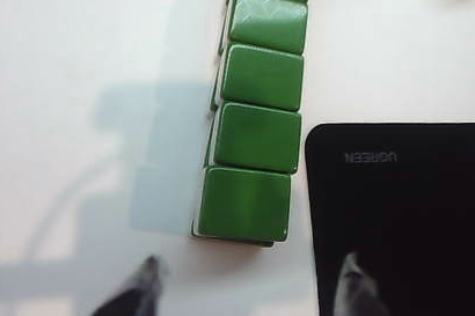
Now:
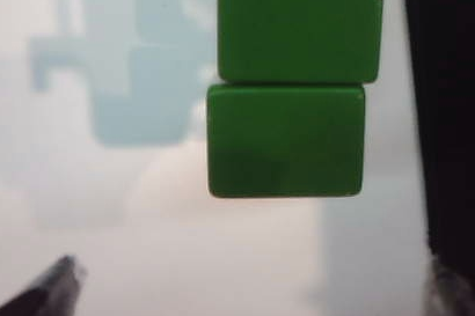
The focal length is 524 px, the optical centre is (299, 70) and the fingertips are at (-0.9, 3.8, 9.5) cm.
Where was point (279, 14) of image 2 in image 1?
[249, 131]
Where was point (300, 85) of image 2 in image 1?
[256, 170]
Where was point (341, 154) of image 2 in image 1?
[275, 213]
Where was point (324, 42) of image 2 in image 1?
[271, 147]
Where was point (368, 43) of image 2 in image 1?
[293, 150]
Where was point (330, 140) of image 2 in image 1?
[270, 203]
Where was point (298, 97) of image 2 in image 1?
[255, 175]
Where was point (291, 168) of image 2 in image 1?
[246, 218]
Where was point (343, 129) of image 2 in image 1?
[277, 197]
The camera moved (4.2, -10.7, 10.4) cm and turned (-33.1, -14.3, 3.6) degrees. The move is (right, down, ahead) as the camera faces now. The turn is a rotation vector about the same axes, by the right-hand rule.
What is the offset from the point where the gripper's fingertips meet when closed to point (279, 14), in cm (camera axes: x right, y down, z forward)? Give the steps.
Same point in image 1: (249, 131)
Lens distortion: small
Without the rotation = (249, 131) rotated by (33.1, 14.3, -3.6) degrees = (380, -194)
Parallax in y = -194 - 14 = -208 px
Pixels from centre = -194 - 70 = -264 px
Depth = (focal length * move down - pixels from centre * move ahead) / parallax = (524 * (-10.7) - (-264) * 10.4) / (-208) = (-5606.8 - (-2745.6)) / (-208) = -2861.2 / (-208) = 13.8 cm
Right of the camera = (x - centre x) * depth / focal length = (279 - 299) * 13.8 / 524 = -0.5 cm
Down from the camera = (y - centre y) * depth / focal length = (14 - 70) * 13.8 / 524 = -1.5 cm
From the fingertips = (right, down, depth) - fingertips = (-0.5, -1.5, 13.8) - (-0.9, 3.8, 9.5) = (0.4, -5.3, 4.3) cm
Between the fingers? no
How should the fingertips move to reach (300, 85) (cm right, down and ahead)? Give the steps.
Same point in image 1: (256, 170)
Lens distortion: small
Without the rotation = (256, 170) rotated by (33.1, 14.3, -3.6) degrees = (390, -149)
Parallax in y = -149 - 85 = -234 px
Pixels from centre = -149 - 70 = -219 px
Depth = (focal length * move down - pixels from centre * move ahead) / parallax = (524 * (-10.7) - (-219) * 10.4) / (-234) = (-5606.8 - (-2277.6)) / (-234) = -3329.2 / (-234) = 14.2 cm
Right of the camera = (x - centre x) * depth / focal length = (300 - 299) * 14.2 / 524 = 0.0 cm
Down from the camera = (y - centre y) * depth / focal length = (85 - 70) * 14.2 / 524 = 0.4 cm
From the fingertips = (right, down, depth) - fingertips = (0.0, 0.4, 14.2) - (-0.9, 3.8, 9.5) = (0.9, -3.4, 4.7) cm
Between the fingers? no
